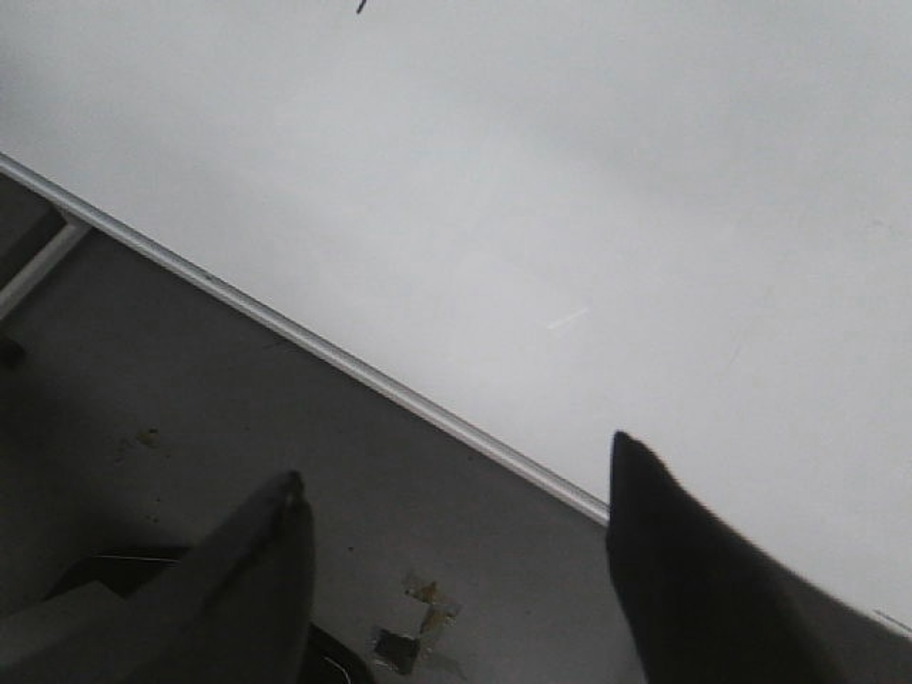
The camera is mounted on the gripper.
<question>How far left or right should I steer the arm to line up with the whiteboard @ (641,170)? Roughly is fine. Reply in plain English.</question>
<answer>Roughly 9 centimeters right for the whiteboard @ (641,170).</answer>
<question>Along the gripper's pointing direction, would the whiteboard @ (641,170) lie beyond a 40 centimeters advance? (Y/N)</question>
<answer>N</answer>
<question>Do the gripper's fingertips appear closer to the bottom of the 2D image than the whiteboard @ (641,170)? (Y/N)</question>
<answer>Y.</answer>
